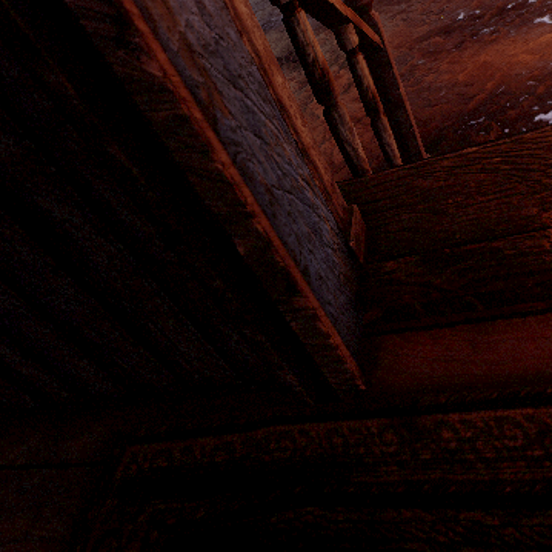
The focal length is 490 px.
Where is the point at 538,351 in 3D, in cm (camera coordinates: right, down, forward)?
(45, 12, 83)

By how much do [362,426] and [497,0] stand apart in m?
4.61

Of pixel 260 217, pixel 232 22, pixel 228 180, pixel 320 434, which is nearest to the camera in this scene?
pixel 228 180

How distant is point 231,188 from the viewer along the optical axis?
63 centimetres

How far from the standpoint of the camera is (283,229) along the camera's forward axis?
2.56 feet

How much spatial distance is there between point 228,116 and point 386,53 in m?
1.71

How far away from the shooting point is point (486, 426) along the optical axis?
0.77 metres

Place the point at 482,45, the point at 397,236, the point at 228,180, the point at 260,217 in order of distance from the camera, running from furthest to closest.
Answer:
the point at 482,45 → the point at 397,236 → the point at 260,217 → the point at 228,180

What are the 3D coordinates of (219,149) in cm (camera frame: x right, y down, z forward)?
(-7, -16, 61)

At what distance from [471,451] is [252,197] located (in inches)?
19.8

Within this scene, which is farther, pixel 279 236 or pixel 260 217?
pixel 279 236

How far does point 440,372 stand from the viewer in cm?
89

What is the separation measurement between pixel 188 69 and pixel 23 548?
39.3 inches

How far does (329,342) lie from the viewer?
0.84 meters

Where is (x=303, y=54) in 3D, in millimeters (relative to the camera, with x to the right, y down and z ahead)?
(74, -578, 1222)

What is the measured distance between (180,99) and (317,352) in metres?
0.47

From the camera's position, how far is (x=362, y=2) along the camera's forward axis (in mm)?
1948

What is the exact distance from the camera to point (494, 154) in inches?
45.1

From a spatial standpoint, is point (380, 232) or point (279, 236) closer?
point (279, 236)

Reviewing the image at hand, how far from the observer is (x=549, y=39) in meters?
3.25

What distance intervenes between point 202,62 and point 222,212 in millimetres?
206

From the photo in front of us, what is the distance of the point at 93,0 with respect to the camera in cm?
48

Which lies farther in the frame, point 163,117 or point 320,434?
point 320,434
